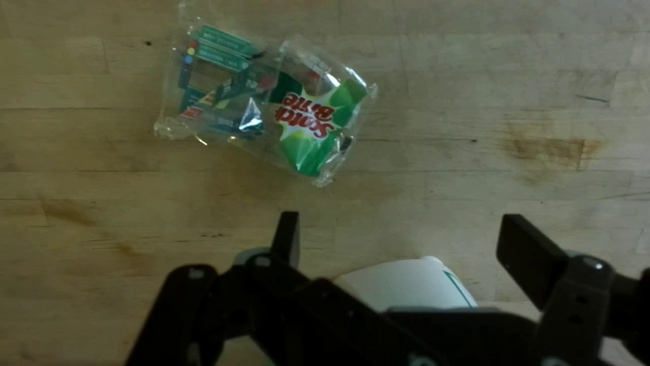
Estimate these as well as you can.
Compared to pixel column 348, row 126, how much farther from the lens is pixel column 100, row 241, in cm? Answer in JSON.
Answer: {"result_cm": 4.7}
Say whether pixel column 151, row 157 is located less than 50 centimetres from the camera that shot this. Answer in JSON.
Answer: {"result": true}
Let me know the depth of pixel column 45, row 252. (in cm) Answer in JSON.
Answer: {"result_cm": 30.8}
